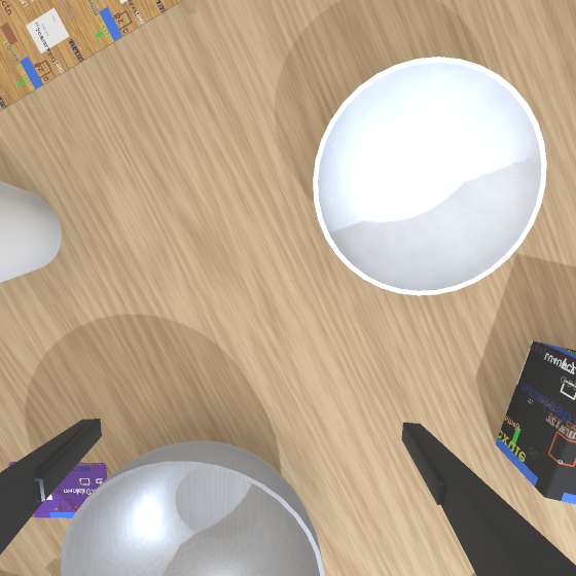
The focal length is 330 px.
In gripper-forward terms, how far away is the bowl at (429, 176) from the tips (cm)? 14.0 centimeters
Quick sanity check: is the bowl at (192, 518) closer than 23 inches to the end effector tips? yes
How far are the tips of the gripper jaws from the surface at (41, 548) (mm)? 340 millimeters
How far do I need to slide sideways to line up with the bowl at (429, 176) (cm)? right 11.2 centimeters
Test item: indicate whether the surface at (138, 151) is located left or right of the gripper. left
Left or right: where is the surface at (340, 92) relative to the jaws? right
